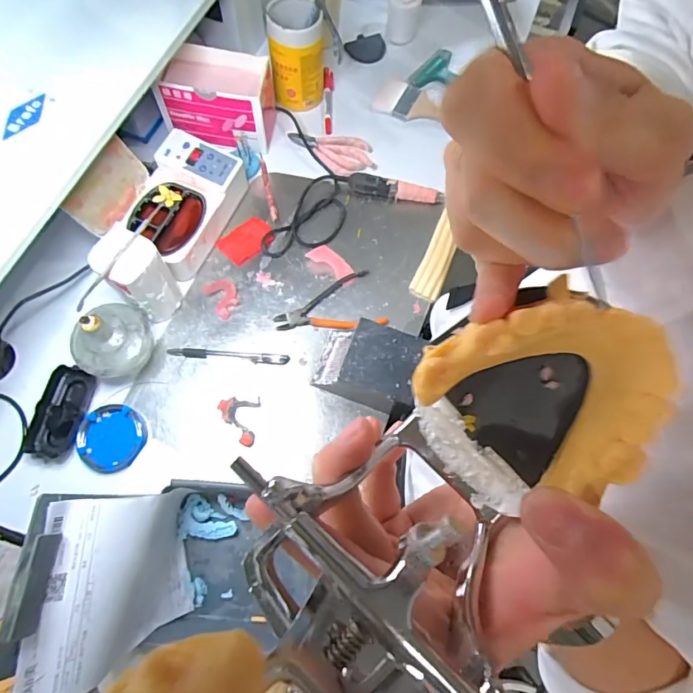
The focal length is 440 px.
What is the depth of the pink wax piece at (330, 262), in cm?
64.3
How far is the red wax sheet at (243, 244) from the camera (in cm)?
65.5
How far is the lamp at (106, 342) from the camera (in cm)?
53.8
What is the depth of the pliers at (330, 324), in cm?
62.0
